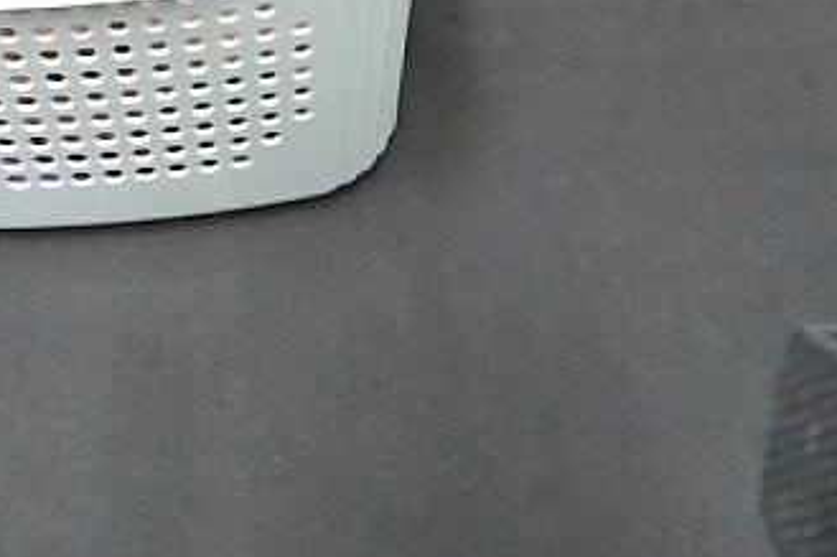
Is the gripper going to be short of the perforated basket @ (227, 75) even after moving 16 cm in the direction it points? yes
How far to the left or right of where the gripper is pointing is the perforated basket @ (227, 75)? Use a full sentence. The arm's lateral step to align the jaws with the perforated basket @ (227, 75) is 0.9 cm to the left.
